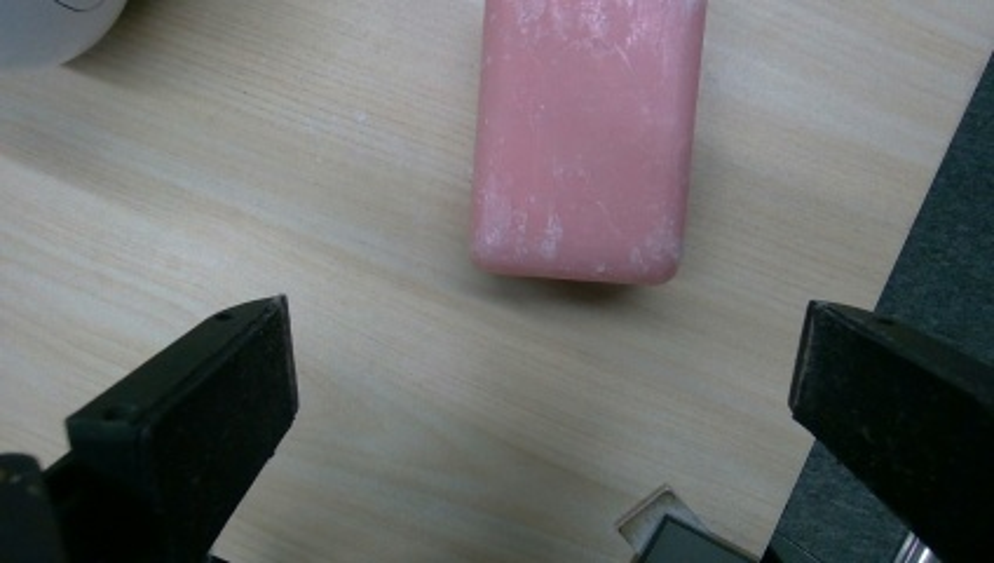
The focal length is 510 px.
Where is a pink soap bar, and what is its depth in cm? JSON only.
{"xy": [591, 62], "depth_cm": 11.7}
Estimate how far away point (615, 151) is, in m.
0.12
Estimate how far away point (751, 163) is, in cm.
14.6
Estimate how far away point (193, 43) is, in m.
0.16
